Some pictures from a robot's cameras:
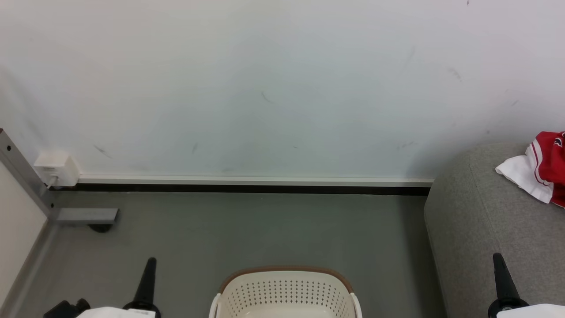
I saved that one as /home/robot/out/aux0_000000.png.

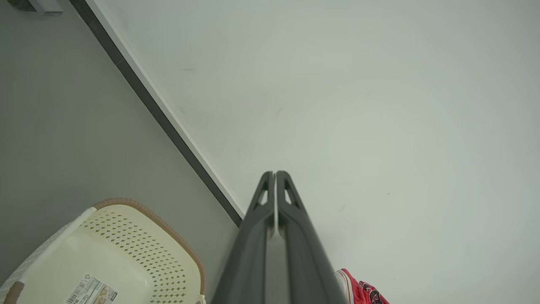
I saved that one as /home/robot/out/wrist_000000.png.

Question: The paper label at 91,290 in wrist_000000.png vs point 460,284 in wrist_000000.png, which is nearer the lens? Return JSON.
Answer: {"answer": "paper label at 91,290 in wrist_000000.png"}

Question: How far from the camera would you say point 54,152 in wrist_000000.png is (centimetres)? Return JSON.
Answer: {"answer_cm": 39.3}

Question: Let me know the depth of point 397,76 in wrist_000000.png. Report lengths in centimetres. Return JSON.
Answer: {"answer_cm": 50.1}

